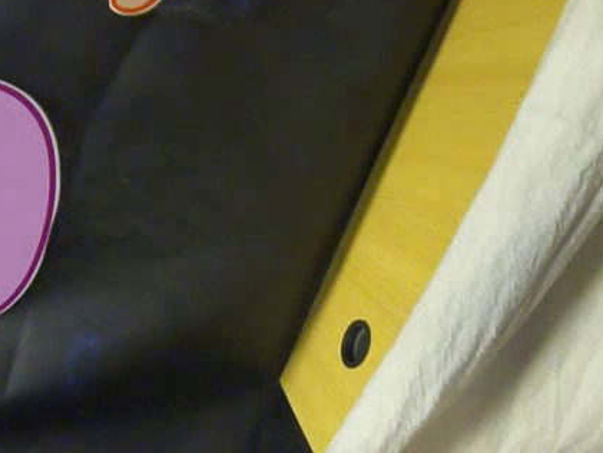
Of pixel (387, 85) and pixel (530, 254), which is a longer way from the camera?
Pixel (387, 85)
Now determine: pixel (7, 134) or pixel (182, 208), which is farther from the camera?
Pixel (182, 208)
Report the point-to-point distance between pixel (539, 29) and pixel (530, 254). [cm]
42.6 centimeters
